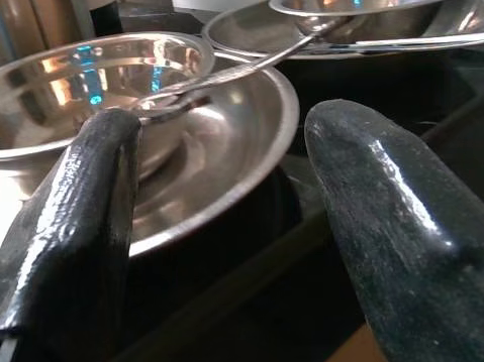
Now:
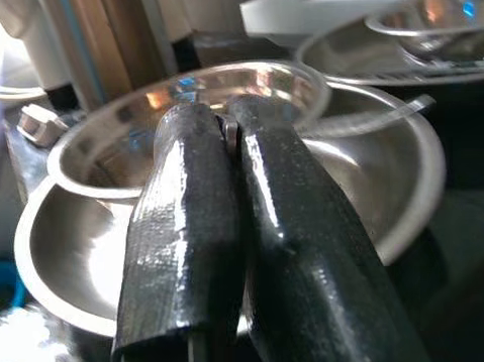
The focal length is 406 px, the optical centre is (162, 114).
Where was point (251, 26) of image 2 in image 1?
[177, 1]
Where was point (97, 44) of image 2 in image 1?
[9, 2]
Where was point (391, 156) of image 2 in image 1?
[262, 121]
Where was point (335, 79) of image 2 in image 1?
[230, 50]
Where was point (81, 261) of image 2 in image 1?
out of view
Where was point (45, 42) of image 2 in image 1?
out of view
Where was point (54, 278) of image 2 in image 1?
out of view
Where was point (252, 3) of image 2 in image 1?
out of view
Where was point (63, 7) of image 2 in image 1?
out of view
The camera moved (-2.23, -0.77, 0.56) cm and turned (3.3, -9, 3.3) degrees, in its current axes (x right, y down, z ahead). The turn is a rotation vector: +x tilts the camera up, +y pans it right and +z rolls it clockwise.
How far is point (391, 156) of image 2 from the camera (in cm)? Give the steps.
In image 1: (262, 121)
Lens distortion: small
Without the rotation = (262, 121) rotated by (-3.3, 9, -3.3) degrees = (334, 137)
Disparity in x = 334 - 391 = -57 px
Pixels from centre = 334 - 162 = 172 px
Depth = (focal length · move right - pixels from centre · move ahead) / disparity = (406 · (-2.23) - 172 · 0.56) / (-57) = (-905.38 - 96.32) / (-57) = -1001.7 / (-57) = 17.6 cm
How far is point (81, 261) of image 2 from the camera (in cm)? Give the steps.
In image 1: out of view, so can't triangulate
Depth ≈ 19.0 cm
